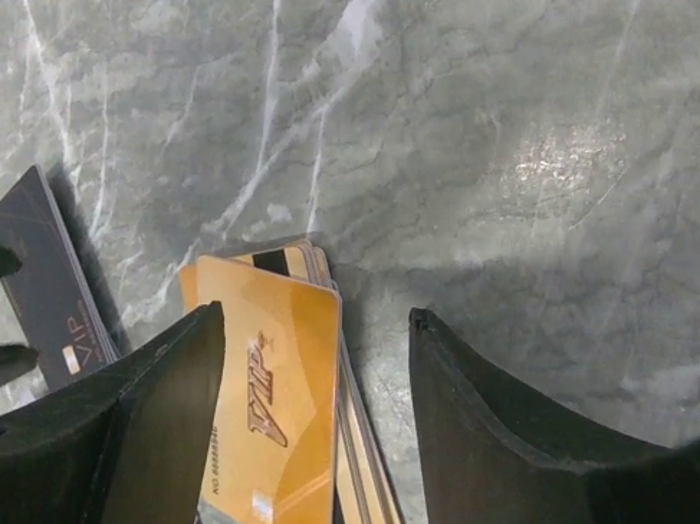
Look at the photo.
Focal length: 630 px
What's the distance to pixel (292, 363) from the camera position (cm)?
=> 17.2
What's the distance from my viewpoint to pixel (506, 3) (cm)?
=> 12.7
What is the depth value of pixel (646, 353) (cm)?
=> 12.4
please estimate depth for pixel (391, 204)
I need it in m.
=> 0.153
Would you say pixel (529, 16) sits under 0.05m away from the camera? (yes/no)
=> No.
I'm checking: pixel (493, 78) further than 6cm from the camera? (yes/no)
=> Yes.
